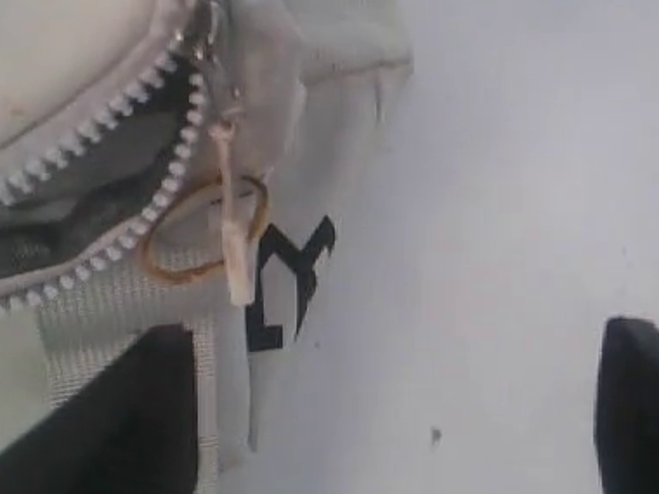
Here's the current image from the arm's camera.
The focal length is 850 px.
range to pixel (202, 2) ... 15 centimetres
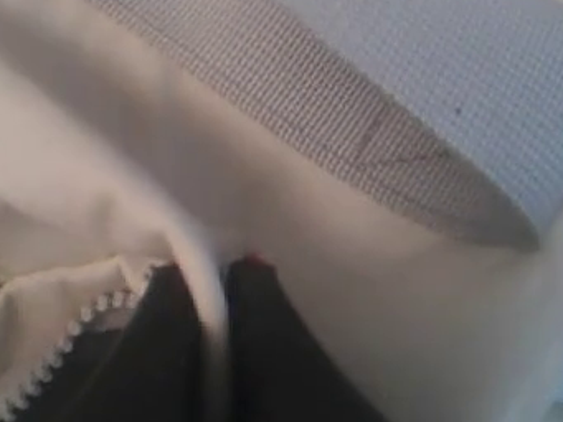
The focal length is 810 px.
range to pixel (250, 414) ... 9 centimetres
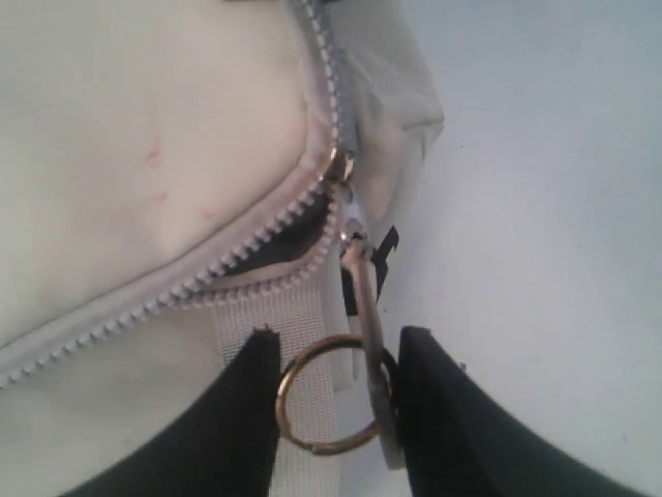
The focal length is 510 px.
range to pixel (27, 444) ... 17 centimetres
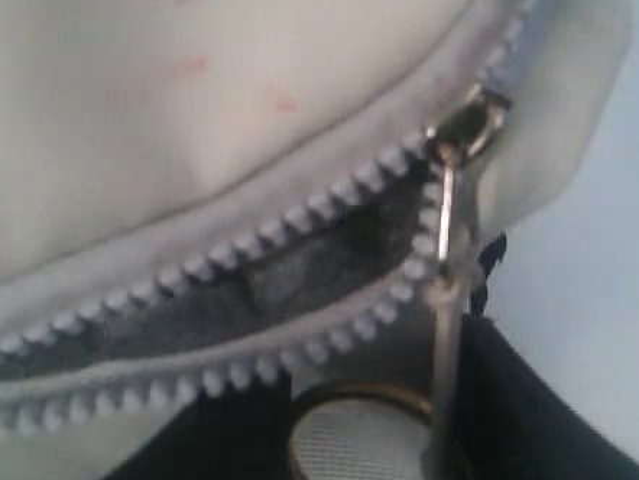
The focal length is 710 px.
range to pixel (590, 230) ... 22 centimetres
